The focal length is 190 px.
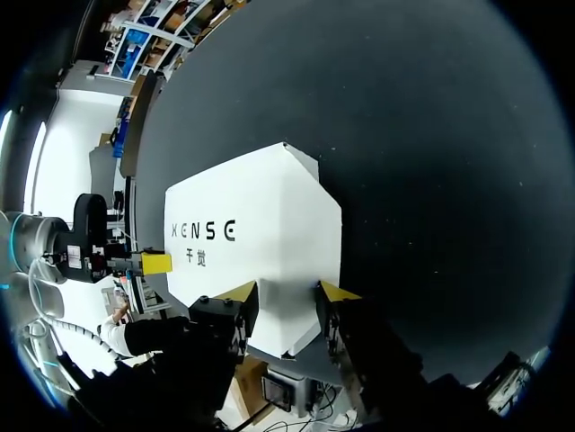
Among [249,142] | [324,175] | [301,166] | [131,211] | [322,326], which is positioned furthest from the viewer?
[131,211]

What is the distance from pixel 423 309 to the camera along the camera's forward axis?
0.301 ft

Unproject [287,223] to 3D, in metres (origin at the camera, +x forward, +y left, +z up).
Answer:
(0.106, 0.001, -0.004)

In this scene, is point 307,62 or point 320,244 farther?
point 307,62

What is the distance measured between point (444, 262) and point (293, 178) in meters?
0.11

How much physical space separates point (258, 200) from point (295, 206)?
24 mm

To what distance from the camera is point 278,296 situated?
10.1 centimetres

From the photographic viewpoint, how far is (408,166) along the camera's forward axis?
0.10 metres

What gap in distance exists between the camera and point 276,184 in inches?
4.34

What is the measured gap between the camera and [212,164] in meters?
0.22

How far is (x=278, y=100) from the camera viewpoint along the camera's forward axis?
163mm

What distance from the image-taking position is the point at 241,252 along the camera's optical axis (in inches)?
4.74

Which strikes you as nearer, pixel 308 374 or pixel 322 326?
pixel 322 326

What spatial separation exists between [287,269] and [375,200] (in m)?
0.07

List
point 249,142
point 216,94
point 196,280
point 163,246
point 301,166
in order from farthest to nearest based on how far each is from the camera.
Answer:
point 163,246 > point 216,94 > point 249,142 > point 196,280 > point 301,166

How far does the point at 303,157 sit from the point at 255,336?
0.13 m

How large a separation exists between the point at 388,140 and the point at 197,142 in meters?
0.26

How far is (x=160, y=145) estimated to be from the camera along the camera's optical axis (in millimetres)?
370

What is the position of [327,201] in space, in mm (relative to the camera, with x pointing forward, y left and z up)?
(118, -24, 10)

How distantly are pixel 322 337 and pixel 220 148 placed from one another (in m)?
0.23

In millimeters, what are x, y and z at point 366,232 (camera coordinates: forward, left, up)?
(119, -51, -11)

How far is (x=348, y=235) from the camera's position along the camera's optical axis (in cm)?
12.6

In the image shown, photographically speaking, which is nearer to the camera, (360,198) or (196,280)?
(360,198)
